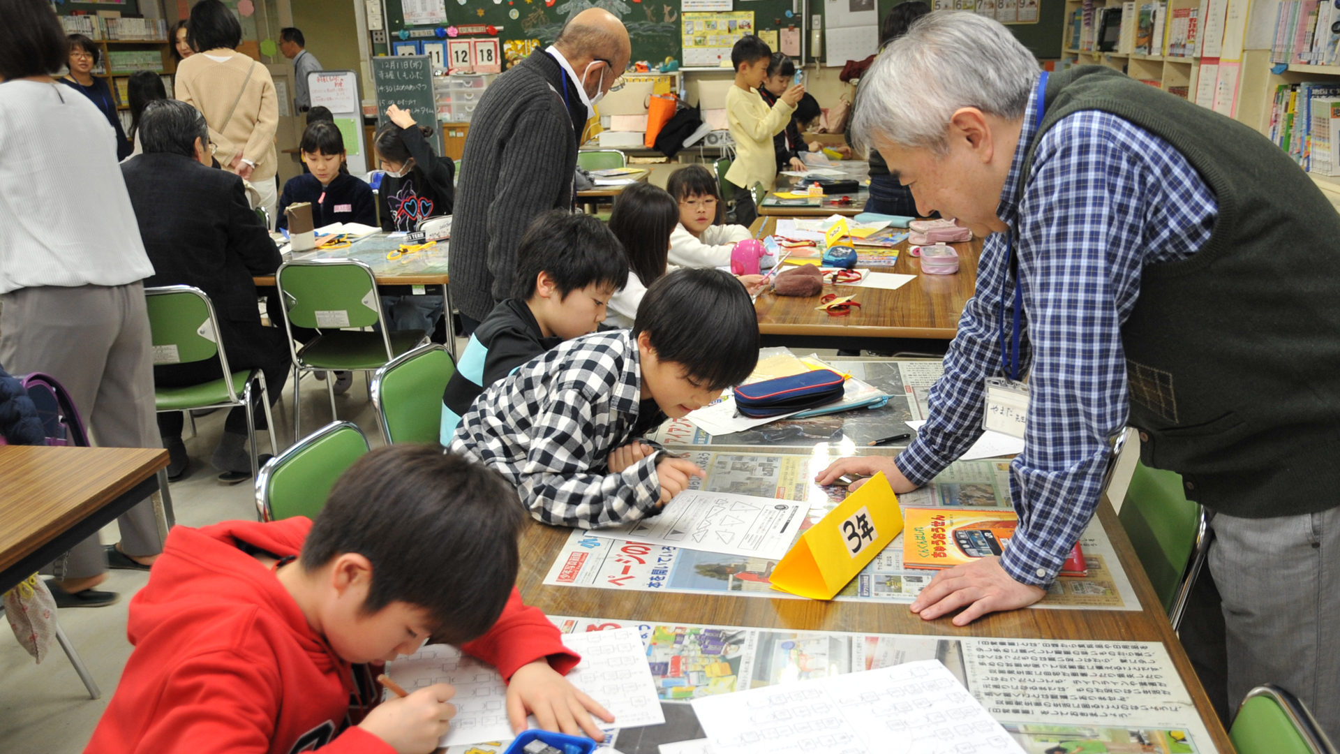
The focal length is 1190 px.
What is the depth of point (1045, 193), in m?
1.299
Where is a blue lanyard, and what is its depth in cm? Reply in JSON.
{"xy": [1008, 259], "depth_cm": 154.1}
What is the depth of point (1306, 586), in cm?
142.7
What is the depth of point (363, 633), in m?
1.201
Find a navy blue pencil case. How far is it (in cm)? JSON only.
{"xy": [789, 394], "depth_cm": 203.3}
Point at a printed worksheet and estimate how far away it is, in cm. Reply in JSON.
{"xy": [488, 687], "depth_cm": 130.4}
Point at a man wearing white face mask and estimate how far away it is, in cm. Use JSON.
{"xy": [527, 153], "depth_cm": 257.2}
